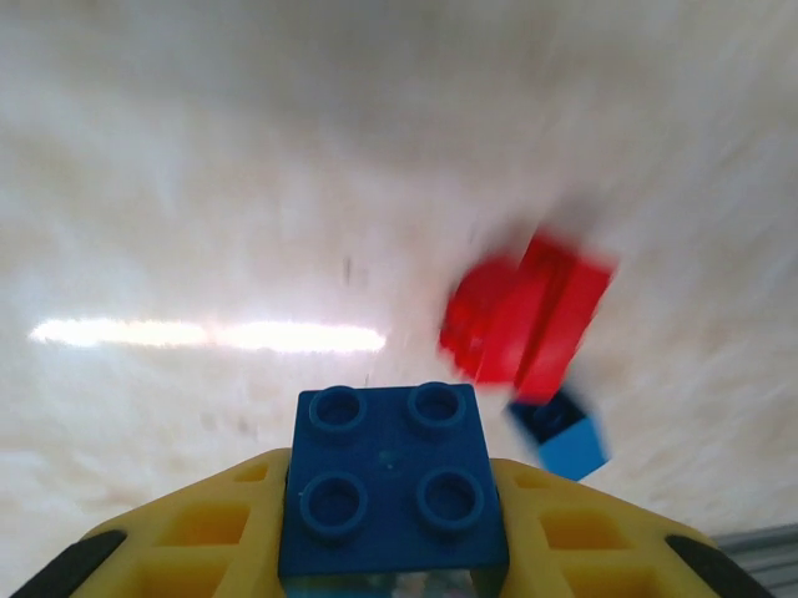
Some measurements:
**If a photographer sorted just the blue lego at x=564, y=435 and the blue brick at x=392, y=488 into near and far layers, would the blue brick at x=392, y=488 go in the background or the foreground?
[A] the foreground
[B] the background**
[A]

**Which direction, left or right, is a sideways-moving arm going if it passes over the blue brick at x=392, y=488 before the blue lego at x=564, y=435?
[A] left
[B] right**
[B]

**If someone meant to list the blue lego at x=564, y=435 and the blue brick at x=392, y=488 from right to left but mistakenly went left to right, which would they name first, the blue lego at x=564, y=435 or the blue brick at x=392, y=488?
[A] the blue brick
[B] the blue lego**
[A]

